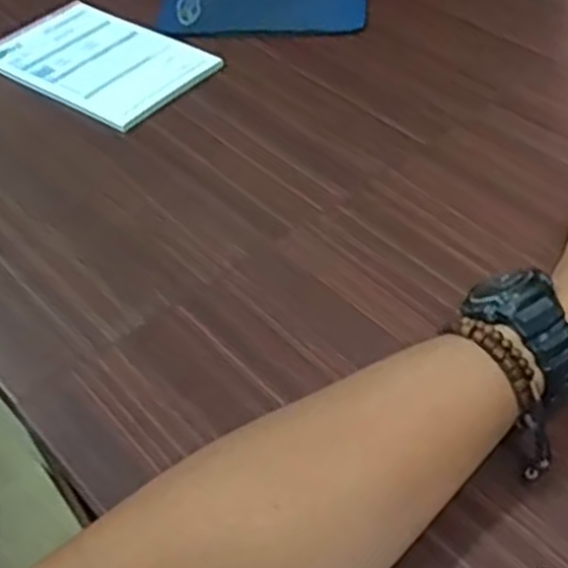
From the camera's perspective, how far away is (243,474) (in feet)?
1.046

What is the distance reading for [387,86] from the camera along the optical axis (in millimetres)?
661

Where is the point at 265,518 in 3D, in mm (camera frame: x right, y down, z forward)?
(-6, 88, 312)

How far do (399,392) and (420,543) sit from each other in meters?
0.078

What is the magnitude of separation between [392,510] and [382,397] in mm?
46

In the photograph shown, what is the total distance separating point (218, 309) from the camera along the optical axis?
1.556 feet

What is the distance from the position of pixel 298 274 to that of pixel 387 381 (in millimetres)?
162

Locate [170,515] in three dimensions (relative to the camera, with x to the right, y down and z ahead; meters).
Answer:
(-0.041, 0.086, 0.314)

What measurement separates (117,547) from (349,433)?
0.309ft

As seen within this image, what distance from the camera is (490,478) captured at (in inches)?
14.97

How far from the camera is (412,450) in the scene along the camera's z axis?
32.9 centimetres

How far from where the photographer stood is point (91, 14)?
723 mm

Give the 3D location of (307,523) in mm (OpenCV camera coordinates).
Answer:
(10, 92, 316)

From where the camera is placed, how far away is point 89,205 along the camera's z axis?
595 millimetres

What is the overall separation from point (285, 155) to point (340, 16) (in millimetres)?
235

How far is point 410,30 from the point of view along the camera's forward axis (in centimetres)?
67.5

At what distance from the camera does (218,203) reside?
0.624 metres
